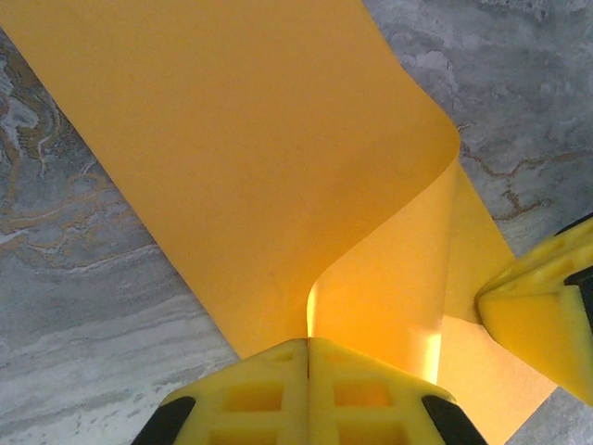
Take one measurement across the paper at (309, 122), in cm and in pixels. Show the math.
Actual size: about 9.7 cm
Edge pixels: (153, 235), (395, 61)
Apparent size = sqrt((395 - 153)^2 + (235 - 61)^2) = 298 px
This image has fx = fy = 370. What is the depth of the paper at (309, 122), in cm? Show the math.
Depth = focal length * actual size / apparent size = 370 * 9.7 / 298 = 12.0 cm
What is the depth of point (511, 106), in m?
0.137
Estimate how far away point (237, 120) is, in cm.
10.8
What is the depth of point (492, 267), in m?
0.130
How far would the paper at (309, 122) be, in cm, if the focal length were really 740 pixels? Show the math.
Depth = focal length * actual size / apparent size = 740 * 9.7 / 298 = 24.1 cm
